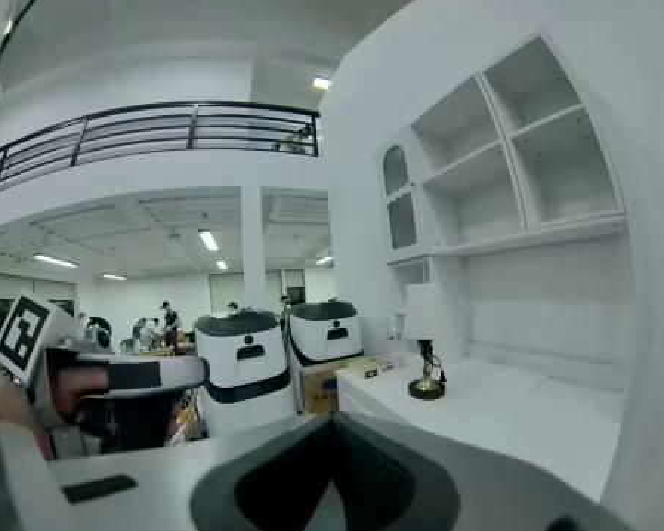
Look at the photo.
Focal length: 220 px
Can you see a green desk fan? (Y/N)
N
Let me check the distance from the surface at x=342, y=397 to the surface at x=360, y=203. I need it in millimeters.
1566 mm
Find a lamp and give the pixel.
x=423, y=348
